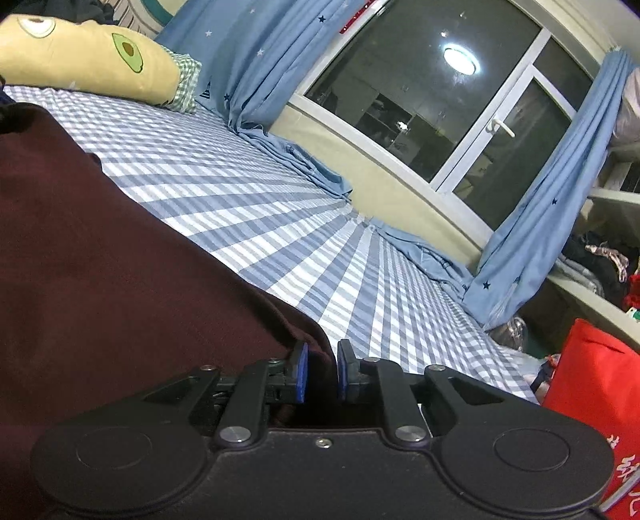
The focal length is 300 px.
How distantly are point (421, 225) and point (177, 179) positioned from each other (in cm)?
114.8

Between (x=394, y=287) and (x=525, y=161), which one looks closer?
(x=394, y=287)

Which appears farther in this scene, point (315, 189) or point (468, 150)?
point (468, 150)

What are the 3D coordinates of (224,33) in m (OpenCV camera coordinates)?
(-0.510, -1.243, 1.091)

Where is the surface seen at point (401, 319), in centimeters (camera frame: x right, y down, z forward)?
(12.7, 7.0, 47.7)

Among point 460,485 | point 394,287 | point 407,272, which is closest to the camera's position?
point 460,485

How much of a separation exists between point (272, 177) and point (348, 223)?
269mm

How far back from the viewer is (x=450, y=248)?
4.276 feet

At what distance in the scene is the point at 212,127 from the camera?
0.91 metres

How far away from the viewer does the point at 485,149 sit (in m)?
1.24

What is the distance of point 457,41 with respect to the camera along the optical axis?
111.1 centimetres

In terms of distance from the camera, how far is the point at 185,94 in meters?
0.77

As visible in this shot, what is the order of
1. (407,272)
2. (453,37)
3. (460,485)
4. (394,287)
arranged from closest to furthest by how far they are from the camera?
1. (460,485)
2. (394,287)
3. (407,272)
4. (453,37)

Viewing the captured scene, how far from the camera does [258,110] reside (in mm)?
1096

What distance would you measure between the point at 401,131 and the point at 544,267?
91.0 centimetres

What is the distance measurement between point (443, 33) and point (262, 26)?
37.19 inches

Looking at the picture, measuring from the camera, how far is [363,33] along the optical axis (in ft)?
3.89

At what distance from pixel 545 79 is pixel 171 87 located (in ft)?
5.89

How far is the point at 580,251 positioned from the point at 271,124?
1.46m

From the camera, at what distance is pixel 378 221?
1.27 metres

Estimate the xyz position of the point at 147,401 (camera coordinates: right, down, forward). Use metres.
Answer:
(-0.047, 0.033, 0.065)

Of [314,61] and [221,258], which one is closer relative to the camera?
[221,258]

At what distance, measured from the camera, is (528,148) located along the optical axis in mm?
1184
